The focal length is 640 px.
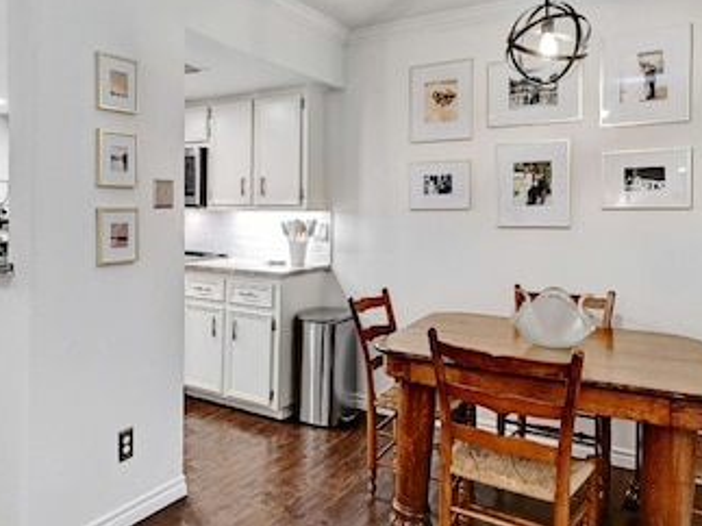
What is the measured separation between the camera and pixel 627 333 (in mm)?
3206

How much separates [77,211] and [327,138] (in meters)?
2.41

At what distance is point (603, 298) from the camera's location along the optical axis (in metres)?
3.65

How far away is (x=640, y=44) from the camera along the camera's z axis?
3593 millimetres

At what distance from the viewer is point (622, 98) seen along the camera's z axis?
12.0 ft

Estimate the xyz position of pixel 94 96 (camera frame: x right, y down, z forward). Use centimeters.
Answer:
(-98, -64, 229)

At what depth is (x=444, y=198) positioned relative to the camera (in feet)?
13.4

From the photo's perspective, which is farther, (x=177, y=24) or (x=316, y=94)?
(x=316, y=94)

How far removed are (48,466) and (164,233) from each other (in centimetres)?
104

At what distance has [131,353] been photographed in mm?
2581

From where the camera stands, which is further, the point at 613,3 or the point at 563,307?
the point at 613,3

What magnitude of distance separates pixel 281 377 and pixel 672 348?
210cm

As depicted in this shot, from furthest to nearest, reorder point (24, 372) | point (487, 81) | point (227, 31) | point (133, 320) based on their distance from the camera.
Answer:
point (487, 81)
point (227, 31)
point (133, 320)
point (24, 372)

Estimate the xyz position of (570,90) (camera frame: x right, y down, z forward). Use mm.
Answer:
(1171, -961, 3745)

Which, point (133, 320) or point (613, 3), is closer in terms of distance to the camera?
point (133, 320)

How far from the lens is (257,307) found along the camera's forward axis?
4.06 metres

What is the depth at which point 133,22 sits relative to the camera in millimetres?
2472

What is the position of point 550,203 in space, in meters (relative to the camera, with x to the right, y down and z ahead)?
(1.08, -0.35, 3.83)

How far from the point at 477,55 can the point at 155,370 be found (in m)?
2.64

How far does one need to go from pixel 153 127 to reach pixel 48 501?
5.00 feet

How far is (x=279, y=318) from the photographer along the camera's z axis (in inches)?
157

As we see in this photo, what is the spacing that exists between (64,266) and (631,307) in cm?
290

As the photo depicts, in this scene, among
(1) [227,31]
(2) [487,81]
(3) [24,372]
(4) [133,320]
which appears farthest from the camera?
(2) [487,81]
